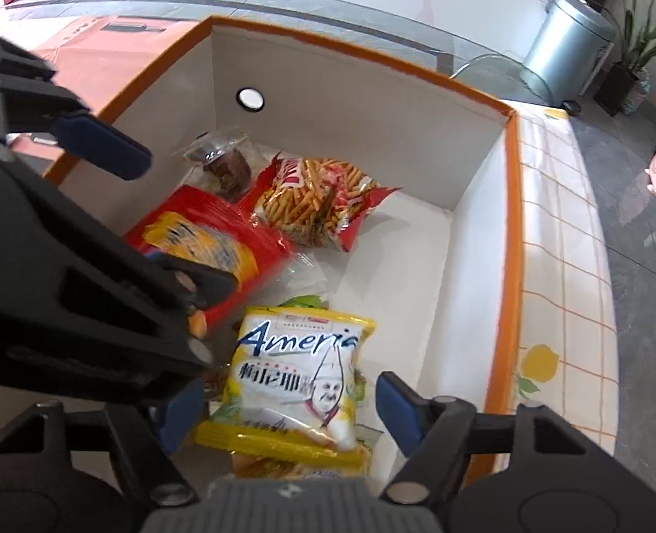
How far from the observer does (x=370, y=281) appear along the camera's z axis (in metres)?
0.283

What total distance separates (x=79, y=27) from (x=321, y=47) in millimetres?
436

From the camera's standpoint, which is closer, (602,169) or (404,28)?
(602,169)

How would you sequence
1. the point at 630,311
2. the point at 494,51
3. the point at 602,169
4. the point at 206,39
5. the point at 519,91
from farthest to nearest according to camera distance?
the point at 494,51 > the point at 519,91 > the point at 602,169 > the point at 630,311 > the point at 206,39

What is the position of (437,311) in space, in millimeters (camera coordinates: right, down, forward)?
(77, 31, 274)

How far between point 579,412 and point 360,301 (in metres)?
0.202

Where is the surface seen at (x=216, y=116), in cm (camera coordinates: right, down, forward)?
(-9.1, -12.6, 31.1)

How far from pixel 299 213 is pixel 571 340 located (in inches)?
9.65

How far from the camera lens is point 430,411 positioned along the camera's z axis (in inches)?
3.75

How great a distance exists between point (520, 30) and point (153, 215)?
5.429 ft

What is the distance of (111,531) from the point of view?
0.041 m

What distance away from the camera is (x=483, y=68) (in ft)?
4.244

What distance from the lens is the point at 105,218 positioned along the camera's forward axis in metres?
0.209

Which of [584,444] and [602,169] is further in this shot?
[602,169]

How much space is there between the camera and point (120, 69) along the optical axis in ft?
1.199

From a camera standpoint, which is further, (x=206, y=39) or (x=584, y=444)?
(x=206, y=39)

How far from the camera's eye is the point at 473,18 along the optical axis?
130.4 centimetres

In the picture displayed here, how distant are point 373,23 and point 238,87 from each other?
131.8 centimetres

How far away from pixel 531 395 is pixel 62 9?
80.39 inches

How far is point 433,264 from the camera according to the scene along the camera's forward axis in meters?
0.297

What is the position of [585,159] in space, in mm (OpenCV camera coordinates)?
(900, -375, 1153)

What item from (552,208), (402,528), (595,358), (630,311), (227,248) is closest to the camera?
(402,528)

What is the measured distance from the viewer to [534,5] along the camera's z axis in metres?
1.159
